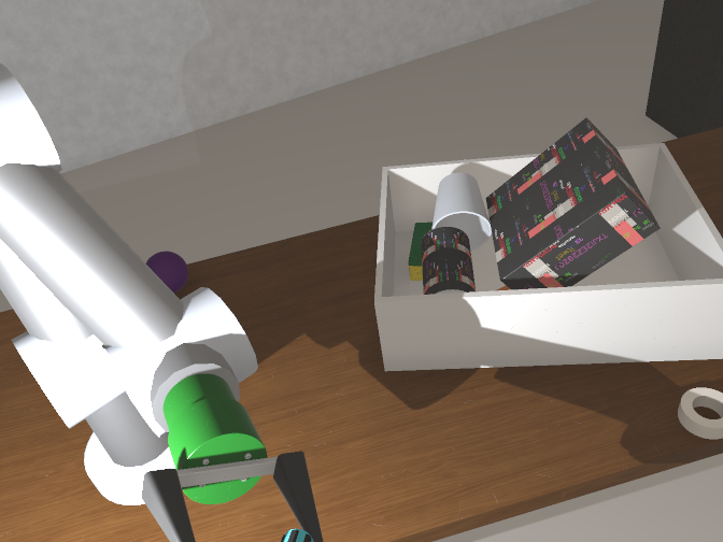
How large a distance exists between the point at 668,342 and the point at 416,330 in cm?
29.1

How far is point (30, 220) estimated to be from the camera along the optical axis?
537 millimetres

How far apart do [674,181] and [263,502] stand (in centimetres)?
66.5

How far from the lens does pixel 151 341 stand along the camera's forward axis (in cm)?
58.5

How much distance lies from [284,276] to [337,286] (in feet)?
0.297

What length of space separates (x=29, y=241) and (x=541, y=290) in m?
0.519

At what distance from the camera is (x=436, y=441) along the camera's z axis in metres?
0.729

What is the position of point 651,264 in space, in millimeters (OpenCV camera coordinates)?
(402, -10, 904)

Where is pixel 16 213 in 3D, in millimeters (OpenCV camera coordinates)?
(-290, -48, 534)

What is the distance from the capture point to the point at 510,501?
2.176 ft

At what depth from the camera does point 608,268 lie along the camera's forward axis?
35.78 inches

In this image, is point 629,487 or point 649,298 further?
point 629,487

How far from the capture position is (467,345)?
78.0 cm

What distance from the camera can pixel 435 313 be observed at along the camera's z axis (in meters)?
0.748

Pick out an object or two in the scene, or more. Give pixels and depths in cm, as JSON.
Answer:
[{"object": "box", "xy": [567, 213], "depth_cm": 74.2}, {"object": "cup", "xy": [463, 200], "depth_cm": 86.3}, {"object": "ball", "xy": [169, 269], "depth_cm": 95.2}]

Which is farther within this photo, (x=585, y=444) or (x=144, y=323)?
(x=585, y=444)

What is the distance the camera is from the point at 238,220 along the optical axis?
9.339 feet

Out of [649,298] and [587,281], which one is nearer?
[649,298]
